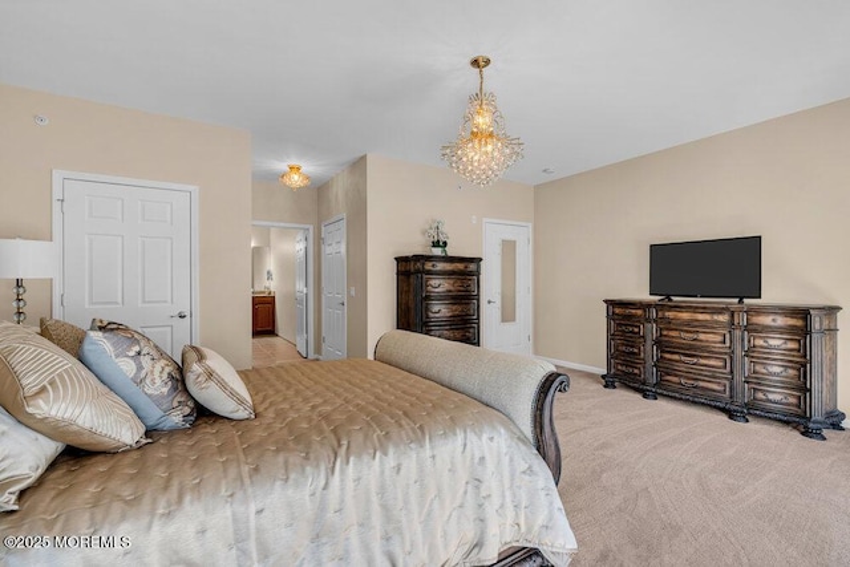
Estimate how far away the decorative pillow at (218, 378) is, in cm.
151.1
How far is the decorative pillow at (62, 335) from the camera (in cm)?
161.7
